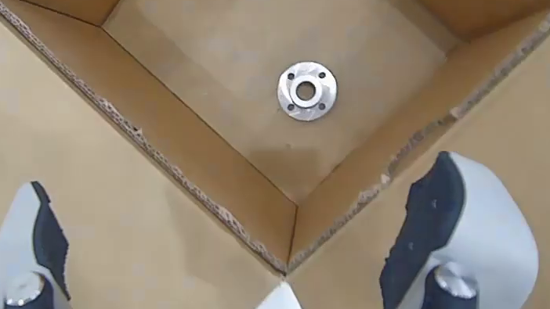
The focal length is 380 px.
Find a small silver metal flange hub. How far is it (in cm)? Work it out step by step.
Location: (308, 88)
Endpoints: (277, 91), (337, 91)
Size in pixels = 337 − 277 = 60 px
Actual size ≈ 5.8 cm
Depth = focal length × actual size ÷ size in pixels = 380 × 5.8 ÷ 60 = 36.7 cm
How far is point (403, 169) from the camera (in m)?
0.225
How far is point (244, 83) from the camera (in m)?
0.383
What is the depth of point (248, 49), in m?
0.376
